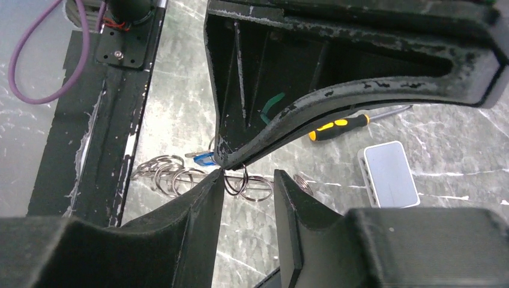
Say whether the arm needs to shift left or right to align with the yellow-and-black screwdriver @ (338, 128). Right for the yellow-and-black screwdriver @ (338, 128).
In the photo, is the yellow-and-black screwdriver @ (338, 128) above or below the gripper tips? In the photo, the yellow-and-black screwdriver @ (338, 128) is above the gripper tips.
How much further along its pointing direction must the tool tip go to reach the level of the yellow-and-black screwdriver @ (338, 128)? Close to 19.4 cm.
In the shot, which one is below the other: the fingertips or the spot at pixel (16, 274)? The spot at pixel (16, 274) appears below the fingertips in the shot.
